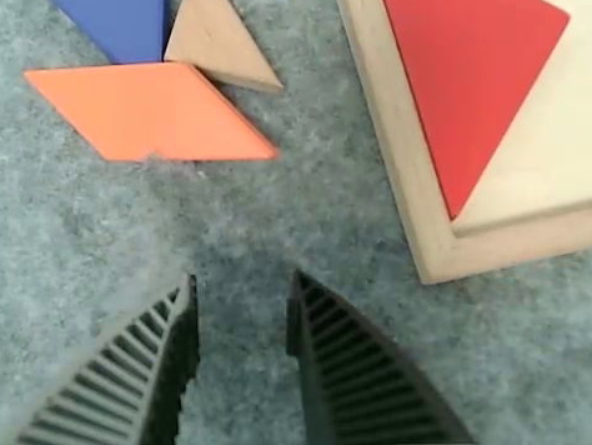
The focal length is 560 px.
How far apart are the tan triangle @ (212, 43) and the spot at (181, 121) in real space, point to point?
0.024 m
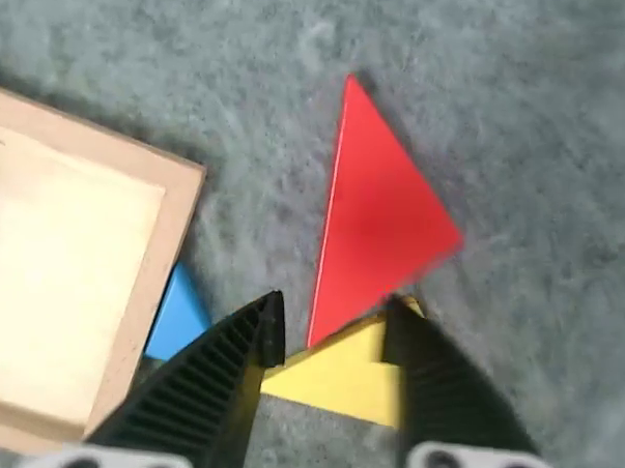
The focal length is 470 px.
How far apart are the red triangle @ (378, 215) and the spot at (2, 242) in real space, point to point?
0.130 m
